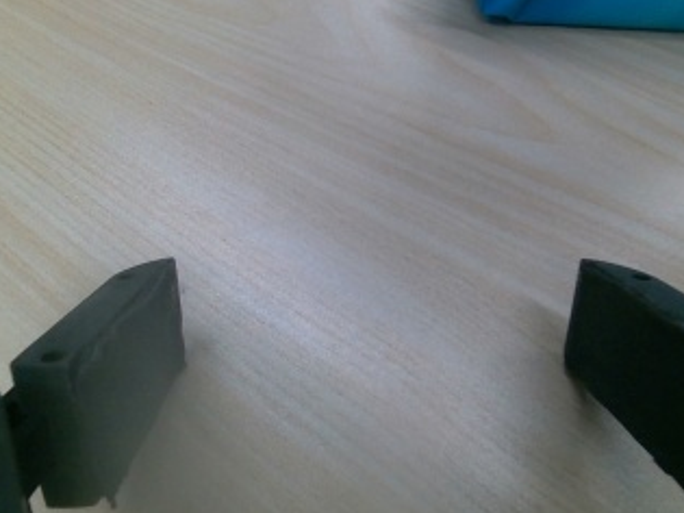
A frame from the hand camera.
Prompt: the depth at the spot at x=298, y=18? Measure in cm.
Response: 15.6

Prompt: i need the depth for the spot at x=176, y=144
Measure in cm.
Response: 13.0

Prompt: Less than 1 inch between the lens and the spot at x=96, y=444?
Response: No.

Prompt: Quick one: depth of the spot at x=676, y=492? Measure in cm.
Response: 9.0

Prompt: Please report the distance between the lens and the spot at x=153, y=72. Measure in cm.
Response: 14.4

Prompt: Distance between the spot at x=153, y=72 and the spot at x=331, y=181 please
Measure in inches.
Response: 2.7

